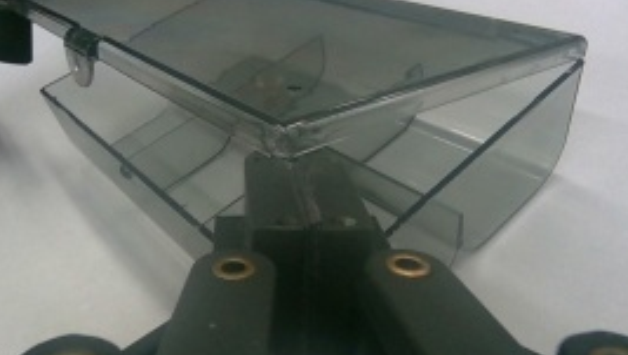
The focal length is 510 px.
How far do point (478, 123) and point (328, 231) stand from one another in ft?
0.49

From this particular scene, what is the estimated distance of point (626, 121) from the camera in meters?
0.21

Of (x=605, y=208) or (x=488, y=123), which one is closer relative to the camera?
(x=605, y=208)

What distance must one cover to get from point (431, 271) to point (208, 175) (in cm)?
16.5

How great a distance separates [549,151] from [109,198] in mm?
180

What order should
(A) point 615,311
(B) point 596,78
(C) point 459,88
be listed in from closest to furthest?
(C) point 459,88, (A) point 615,311, (B) point 596,78

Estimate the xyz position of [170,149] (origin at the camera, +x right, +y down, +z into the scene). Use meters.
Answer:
(-0.070, -0.014, 0.243)

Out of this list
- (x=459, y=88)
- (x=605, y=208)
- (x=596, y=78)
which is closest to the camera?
(x=459, y=88)

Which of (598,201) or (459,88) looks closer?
(459,88)

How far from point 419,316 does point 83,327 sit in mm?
151

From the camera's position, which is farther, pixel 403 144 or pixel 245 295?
pixel 403 144

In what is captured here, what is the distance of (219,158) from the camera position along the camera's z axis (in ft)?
0.76

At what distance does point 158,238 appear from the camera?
8.01 inches

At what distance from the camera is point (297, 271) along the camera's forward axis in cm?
8.1

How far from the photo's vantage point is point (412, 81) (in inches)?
4.96

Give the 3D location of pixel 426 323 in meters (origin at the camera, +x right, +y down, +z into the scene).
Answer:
(0.013, 0.017, 0.063)

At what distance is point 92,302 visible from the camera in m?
0.18

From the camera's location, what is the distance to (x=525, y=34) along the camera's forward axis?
171 mm

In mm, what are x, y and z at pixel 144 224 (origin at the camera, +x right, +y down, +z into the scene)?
(-72, 20, 210)

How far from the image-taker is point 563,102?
169mm

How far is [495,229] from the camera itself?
0.582 feet
